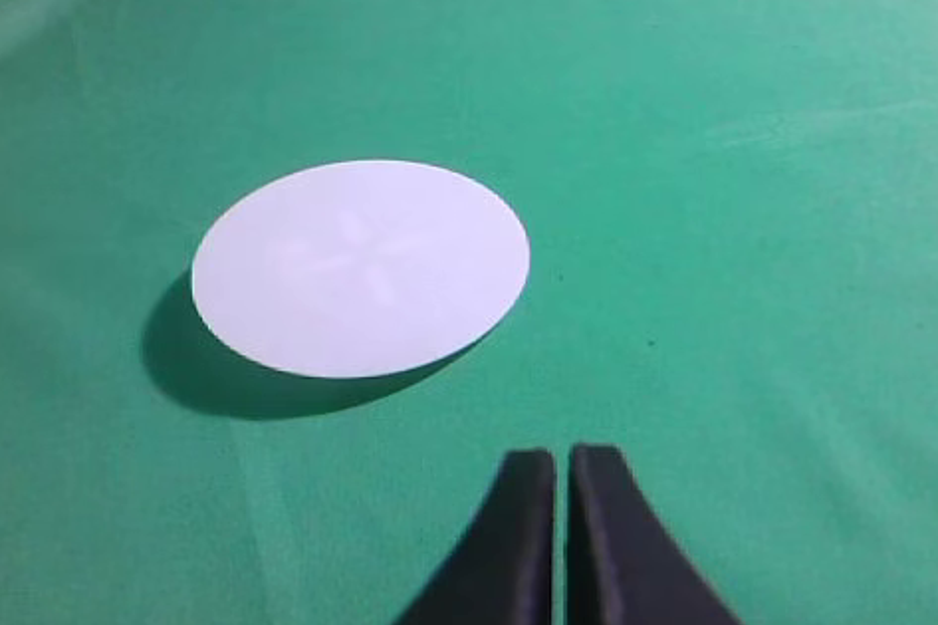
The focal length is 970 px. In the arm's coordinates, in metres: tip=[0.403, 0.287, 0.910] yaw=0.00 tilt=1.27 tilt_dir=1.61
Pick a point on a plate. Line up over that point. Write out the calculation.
Plate: pixel (359, 266)
Going straight down, the gripper lands: below the image
Gap right in the image ≈ -0.084 m
Gap up in the image ≈ 0.194 m
Image right, in the arm's axes = (cos(yaw), sin(yaw)) = (cos(0.00), sin(0.00)) = (1.000, 0.000)
Image up, in the arm's axes = (-sin(yaw), cos(yaw)) = (0.000, 1.000)
Move = gap right × image right + gap up × image up = -0.084 × (1.000, 0.000) + 0.194 × (0.000, 1.000) = (-0.084, 0.194) m
New position = tip + move = (0.403, 0.287) + (-0.084, 0.194) = (0.319, 0.481) m
Distance to move = √((-0.084)² + 0.194²) = 0.211 m
Already lined up (within 0.02 m)? 0.211 ≥ 0.02, so no
